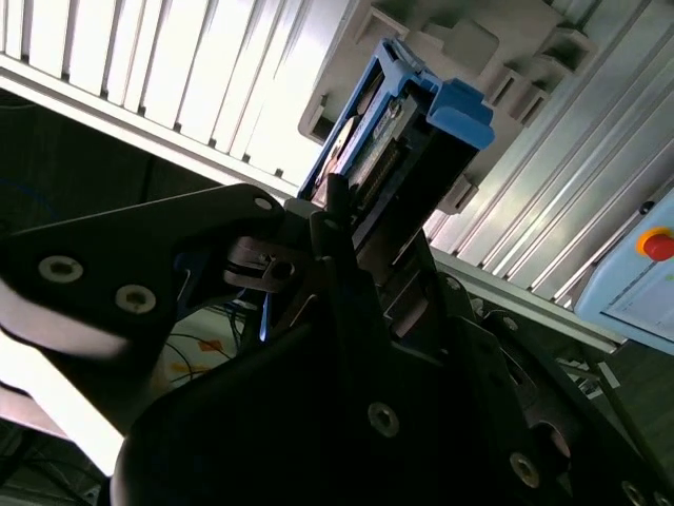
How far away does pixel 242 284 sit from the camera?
0.359 feet

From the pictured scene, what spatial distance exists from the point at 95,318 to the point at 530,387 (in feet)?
0.333

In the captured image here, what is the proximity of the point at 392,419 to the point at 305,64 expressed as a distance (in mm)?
406

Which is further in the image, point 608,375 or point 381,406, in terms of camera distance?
point 608,375

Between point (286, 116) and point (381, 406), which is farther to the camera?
point (286, 116)

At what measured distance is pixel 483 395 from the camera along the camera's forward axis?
0.082 metres

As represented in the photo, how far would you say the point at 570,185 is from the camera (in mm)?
469

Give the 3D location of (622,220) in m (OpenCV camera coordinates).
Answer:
(0.341, -0.035, 0.491)

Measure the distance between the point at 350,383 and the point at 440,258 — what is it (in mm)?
472

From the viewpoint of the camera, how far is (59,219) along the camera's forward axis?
4.691ft

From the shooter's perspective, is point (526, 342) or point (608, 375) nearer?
point (526, 342)

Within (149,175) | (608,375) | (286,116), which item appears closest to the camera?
(286,116)

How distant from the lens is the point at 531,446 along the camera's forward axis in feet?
0.247

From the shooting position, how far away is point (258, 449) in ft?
0.202

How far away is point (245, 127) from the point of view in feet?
1.468

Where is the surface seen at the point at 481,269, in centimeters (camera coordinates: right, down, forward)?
(18.7, 2.4, 53.3)

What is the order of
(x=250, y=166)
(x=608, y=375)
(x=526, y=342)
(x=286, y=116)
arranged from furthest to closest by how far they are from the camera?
(x=608, y=375) > (x=250, y=166) > (x=286, y=116) > (x=526, y=342)

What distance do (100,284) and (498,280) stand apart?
536 millimetres

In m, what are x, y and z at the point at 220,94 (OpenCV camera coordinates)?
(-0.120, -0.162, 0.430)

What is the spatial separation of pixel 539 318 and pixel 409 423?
0.573 meters

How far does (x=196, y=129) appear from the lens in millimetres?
450

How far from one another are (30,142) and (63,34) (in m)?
1.123

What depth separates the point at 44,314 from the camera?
6.4 cm
